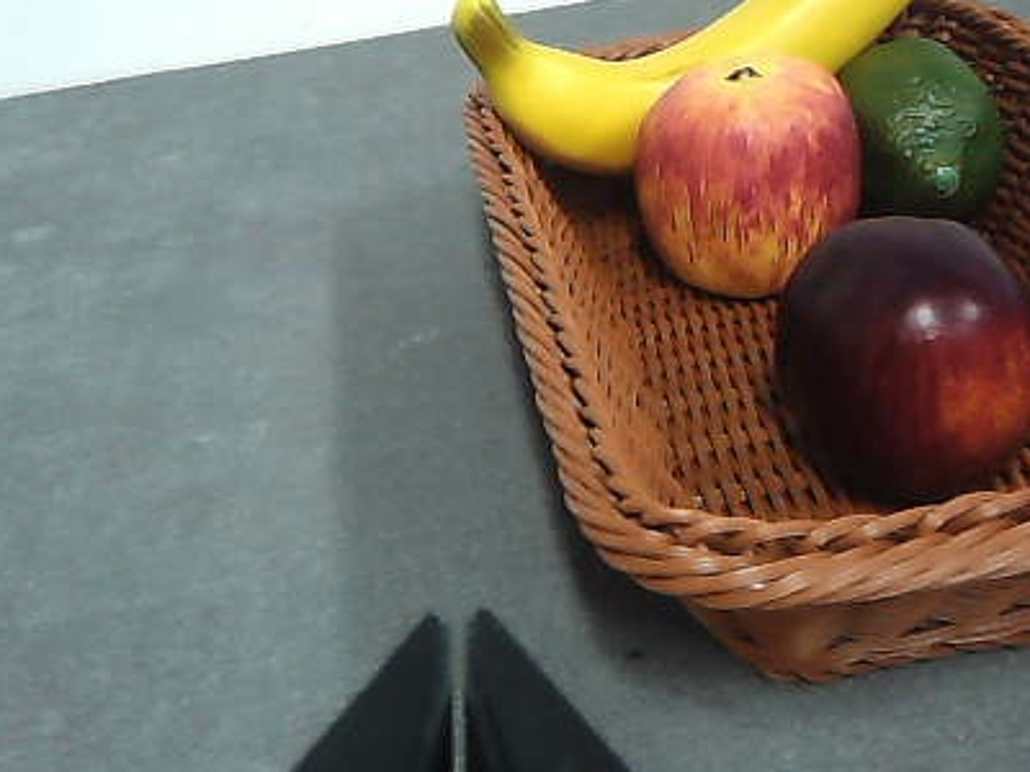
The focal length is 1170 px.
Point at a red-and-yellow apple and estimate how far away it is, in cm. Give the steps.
Pixel: (745, 147)
Endpoints: (746, 57), (746, 294)
Apparent span = 294 - 57 = 237 px
True span ≈ 7.3 cm
Depth = focal length · true span / apparent span = 1170 · 7.3 / 237 = 36.0 cm
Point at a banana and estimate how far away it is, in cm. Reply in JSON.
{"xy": [575, 106], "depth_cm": 39.3}
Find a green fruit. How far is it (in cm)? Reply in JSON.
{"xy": [930, 122], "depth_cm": 36.7}
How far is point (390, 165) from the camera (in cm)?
54.1
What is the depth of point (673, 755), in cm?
24.8
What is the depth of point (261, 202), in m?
0.526
